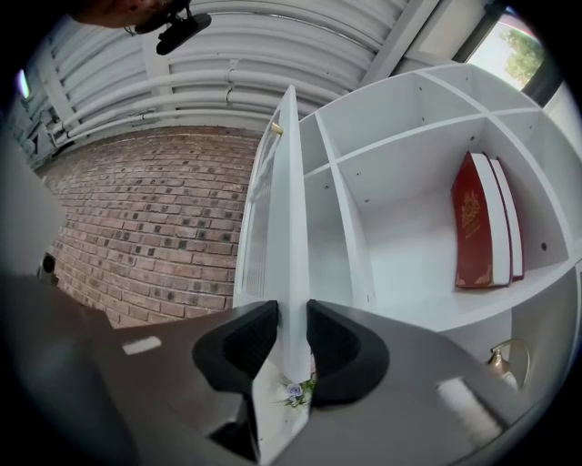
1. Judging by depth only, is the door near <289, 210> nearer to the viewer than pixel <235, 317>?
no
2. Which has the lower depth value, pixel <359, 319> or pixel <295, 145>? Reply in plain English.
Pixel <359, 319> is in front.
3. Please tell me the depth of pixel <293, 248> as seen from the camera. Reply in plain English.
About 4.5in.
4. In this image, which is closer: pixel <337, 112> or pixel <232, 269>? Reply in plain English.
Pixel <337, 112> is nearer.
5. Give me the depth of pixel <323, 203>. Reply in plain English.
Depth: 15.9in.
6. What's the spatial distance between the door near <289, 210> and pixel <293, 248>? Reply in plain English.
Best guess: 1.4in.
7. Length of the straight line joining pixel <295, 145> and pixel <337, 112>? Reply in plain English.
I'd say 17.2in.
